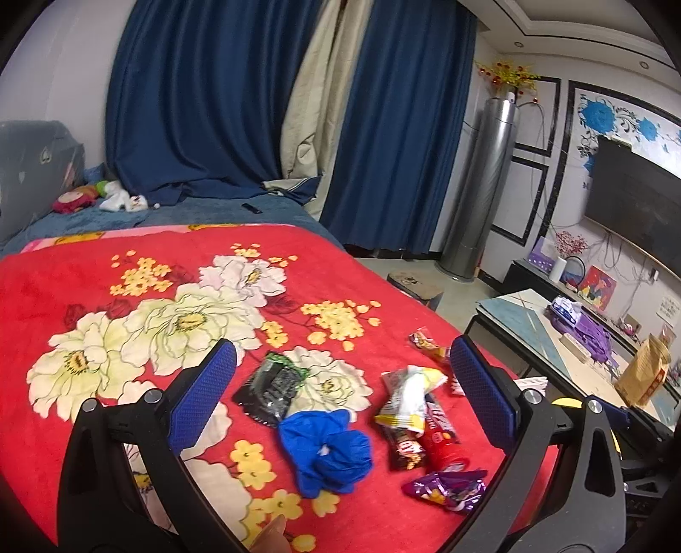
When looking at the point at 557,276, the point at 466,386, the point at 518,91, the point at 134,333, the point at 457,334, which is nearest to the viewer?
the point at 466,386

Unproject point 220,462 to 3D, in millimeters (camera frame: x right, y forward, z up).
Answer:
(-88, 139, -141)

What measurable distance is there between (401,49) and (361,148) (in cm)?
91.6

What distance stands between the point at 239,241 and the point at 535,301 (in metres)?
1.332

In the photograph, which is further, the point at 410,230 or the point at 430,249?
the point at 430,249

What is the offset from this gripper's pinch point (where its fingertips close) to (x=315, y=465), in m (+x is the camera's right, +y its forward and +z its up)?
(-0.018, 0.020, -0.106)

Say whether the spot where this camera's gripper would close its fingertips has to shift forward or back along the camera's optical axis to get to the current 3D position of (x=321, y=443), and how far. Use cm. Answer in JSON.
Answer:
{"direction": "forward", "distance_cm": 4.0}

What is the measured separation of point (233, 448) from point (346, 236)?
1916 mm

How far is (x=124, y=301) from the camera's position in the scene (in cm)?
25.4

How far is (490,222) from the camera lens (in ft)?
6.991

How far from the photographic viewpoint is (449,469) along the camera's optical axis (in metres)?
0.153

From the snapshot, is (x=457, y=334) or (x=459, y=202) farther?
(x=459, y=202)

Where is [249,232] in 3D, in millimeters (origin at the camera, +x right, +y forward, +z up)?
(-201, 554, 85)

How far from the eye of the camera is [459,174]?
7.280 feet

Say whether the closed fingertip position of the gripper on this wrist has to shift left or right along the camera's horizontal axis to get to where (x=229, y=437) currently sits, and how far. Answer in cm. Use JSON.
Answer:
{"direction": "left", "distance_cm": 8.6}

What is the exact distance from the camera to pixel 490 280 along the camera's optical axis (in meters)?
2.329

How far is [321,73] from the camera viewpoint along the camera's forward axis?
1291 millimetres

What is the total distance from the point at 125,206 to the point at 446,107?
233.4 cm

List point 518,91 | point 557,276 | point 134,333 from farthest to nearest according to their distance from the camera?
point 518,91 → point 557,276 → point 134,333

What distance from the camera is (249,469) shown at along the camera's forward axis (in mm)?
144

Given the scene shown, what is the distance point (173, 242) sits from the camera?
1.366 feet

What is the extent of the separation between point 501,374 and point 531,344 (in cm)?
86.8

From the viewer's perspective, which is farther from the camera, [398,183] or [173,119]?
[398,183]

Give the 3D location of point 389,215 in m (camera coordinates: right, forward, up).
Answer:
(0.400, 2.078, 0.451)

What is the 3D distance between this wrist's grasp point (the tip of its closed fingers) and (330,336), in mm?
200

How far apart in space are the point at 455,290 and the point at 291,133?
5.691 feet

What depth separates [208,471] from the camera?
0.129m
